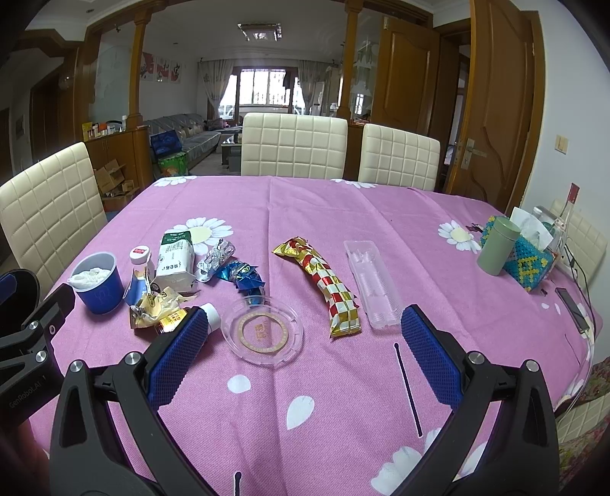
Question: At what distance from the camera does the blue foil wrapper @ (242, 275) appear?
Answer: Along the camera's viewing axis, the blue foil wrapper @ (242, 275) is 11.2 inches out.

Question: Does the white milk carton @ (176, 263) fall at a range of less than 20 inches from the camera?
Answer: Yes

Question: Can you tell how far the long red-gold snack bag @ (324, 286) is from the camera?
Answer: Seen from the camera, the long red-gold snack bag @ (324, 286) lies at a depth of 10.9 inches.

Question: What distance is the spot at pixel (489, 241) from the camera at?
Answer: Relative to the camera, the spot at pixel (489, 241) sits at a depth of 14.8 inches.

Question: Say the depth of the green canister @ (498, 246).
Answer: Seen from the camera, the green canister @ (498, 246) lies at a depth of 13.9 inches.

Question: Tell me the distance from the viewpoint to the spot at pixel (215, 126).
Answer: Seen from the camera, the spot at pixel (215, 126) lies at a depth of 190.9 inches.

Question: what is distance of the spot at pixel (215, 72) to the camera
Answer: The spot at pixel (215, 72) has a depth from the camera of 168.7 inches.

